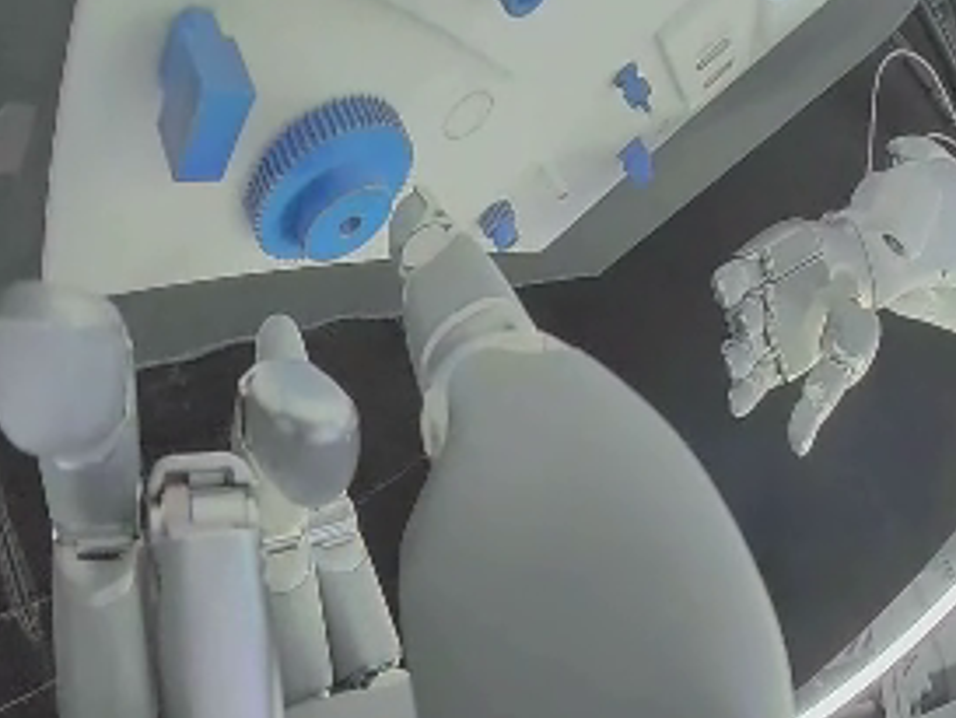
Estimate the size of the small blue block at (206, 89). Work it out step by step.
Physical size ≈ 3.1 cm
Edge pixels: (206, 12), (206, 180)
Apparent size = 180 - 12 = 168 px
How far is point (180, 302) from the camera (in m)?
0.19
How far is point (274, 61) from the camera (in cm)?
10.8
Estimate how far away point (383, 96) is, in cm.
14.0
